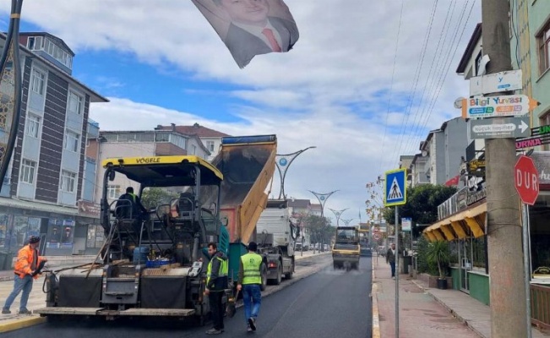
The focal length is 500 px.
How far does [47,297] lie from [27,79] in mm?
25877

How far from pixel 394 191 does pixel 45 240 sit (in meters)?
25.6

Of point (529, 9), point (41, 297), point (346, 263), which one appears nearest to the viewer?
point (41, 297)

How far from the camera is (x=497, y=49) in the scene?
5.79m

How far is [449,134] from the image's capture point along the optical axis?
161 feet

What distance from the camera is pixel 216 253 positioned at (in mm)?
9711

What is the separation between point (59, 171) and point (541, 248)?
32116 millimetres

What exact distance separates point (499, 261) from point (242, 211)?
28.6ft

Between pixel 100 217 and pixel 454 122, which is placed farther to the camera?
pixel 454 122

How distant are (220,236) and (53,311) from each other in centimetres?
374

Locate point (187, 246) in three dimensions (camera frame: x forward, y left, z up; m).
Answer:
(10.46, 1.83, -1.61)

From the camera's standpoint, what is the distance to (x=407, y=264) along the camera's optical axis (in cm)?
2889

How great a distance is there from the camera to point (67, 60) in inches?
1494

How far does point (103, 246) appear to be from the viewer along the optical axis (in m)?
10.2

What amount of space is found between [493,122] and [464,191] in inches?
433

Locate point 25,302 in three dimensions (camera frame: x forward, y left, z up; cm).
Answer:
(1027, 510, -273)

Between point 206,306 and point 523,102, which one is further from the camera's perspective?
point 206,306

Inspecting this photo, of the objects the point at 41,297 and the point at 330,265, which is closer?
the point at 41,297

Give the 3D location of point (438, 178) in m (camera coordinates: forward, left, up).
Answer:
(50.66, -16.48, -0.98)

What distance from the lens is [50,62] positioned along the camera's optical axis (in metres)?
34.2

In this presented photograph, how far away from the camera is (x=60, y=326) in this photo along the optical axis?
9.41 m

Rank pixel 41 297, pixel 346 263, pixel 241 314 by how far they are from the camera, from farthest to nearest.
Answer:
pixel 346 263, pixel 41 297, pixel 241 314

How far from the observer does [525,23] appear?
18016mm
